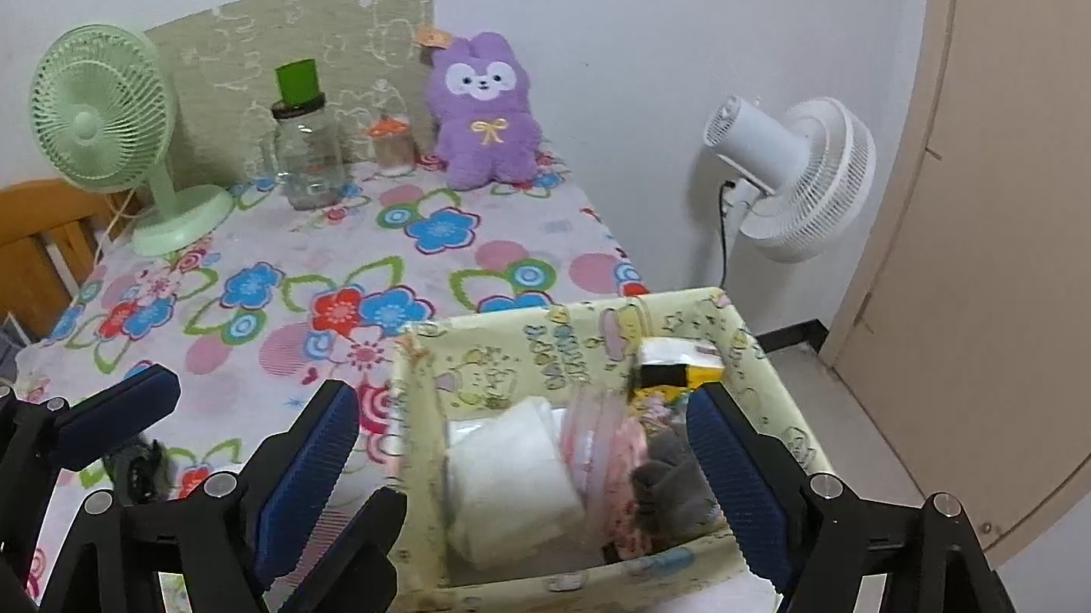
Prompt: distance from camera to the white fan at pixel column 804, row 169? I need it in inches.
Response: 24.4 inches

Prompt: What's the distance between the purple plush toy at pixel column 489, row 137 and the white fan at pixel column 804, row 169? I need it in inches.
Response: 18.7 inches

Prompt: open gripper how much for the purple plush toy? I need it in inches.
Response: 4.7 inches

